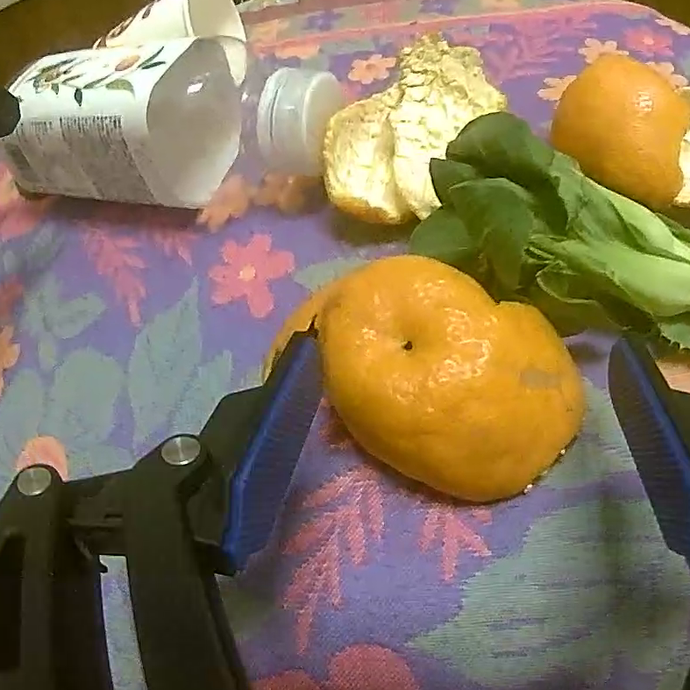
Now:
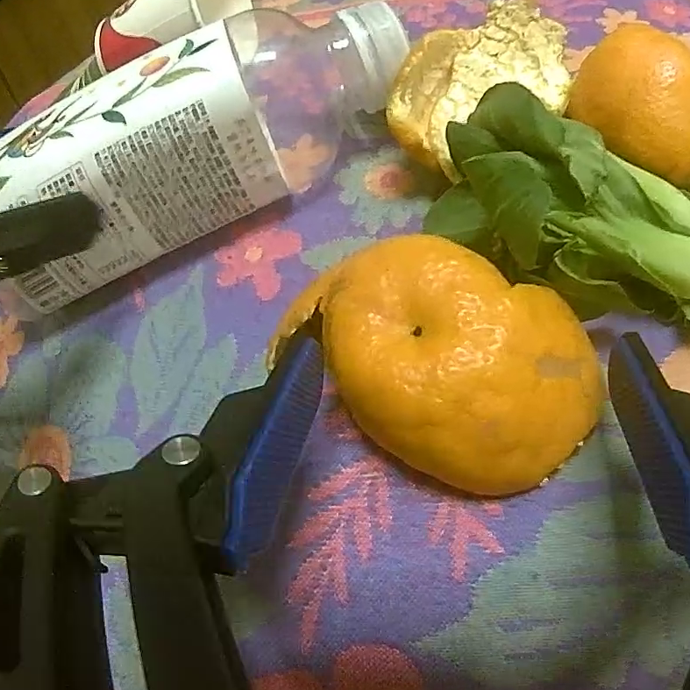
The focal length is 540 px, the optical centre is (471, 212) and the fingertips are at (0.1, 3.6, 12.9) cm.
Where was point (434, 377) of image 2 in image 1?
[425, 387]
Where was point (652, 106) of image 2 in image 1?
[630, 134]
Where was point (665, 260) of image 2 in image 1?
[641, 280]
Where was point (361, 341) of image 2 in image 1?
[355, 354]
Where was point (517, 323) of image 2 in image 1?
[503, 337]
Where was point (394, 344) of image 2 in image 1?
[386, 357]
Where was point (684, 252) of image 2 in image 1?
[659, 272]
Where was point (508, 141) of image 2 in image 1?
[493, 167]
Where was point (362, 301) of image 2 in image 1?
[356, 317]
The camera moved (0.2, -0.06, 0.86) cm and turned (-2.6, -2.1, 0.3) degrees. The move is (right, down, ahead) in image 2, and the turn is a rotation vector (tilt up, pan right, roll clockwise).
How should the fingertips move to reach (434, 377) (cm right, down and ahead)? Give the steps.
In image 1: (425, 387)
Lens distortion: too large to triangulate
Estimated depth ≈ 10.9 cm
Right of the camera = (x − centre x) × depth ÷ focal length = (434 − 471) × 10.9 ÷ 540 = -0.7 cm
Down from the camera = (y − centre y) × depth ÷ focal length = (377 − 212) × 10.9 ÷ 540 = 3.3 cm
Offset = (right, down, depth) − fingertips = (-0.7, 3.3, 10.9) − (0.1, 3.6, 12.9) = (-0.8, -0.3, -2.0) cm
Between the fingers? yes
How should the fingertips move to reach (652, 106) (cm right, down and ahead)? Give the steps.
In image 1: (630, 134)
Lens distortion: small
Without the rotation = (630, 134) rotated by (2.6, 2.1, -0.3) degrees = (653, 107)
Disparity in x = 653 − 652 = 1 px, too small to triangulate
Estimated depth ≈ 16.5 cm
Right of the camera ≈ 5.8 cm
Down from the camera ≈ -3.4 cm
Offset = (right, down, depth) − fingertips = (5.8, -3.4, 16.5) − (0.1, 3.6, 12.9) = (5.7, -7.0, 3.6) cm
Between the fingers? no
